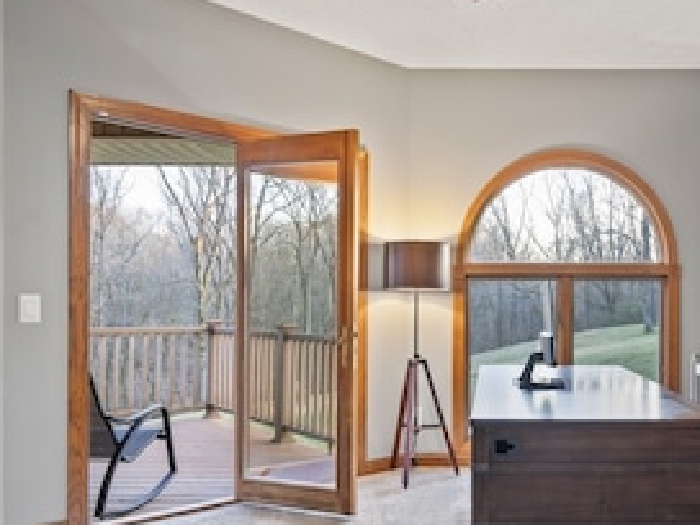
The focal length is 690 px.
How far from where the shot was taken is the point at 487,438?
75.3 inches

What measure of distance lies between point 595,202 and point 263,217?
2278mm

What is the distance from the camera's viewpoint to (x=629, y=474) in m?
1.83

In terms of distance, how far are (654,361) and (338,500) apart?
95.2 inches

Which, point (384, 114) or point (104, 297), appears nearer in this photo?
point (384, 114)

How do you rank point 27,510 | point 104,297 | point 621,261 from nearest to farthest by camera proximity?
point 27,510, point 621,261, point 104,297

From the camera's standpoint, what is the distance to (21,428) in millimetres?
3441

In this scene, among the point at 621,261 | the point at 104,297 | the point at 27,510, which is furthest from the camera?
the point at 104,297

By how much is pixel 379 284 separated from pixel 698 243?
2.23 m

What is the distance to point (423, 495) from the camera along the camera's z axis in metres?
3.99

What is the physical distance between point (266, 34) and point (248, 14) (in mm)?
145

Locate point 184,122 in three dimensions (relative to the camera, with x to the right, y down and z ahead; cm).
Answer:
(-81, -72, 395)

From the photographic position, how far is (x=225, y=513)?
3839mm

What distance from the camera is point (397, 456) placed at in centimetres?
466

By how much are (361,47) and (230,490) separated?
9.45 ft

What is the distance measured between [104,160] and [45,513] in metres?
3.94

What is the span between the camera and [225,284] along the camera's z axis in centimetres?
721

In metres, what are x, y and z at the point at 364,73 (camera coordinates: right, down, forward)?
(0.15, -1.23, 4.71)

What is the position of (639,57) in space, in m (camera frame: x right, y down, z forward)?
(1.94, -1.35, 4.37)

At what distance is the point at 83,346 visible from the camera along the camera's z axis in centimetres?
362

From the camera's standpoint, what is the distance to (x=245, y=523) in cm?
365

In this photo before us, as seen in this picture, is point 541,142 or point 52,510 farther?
point 541,142
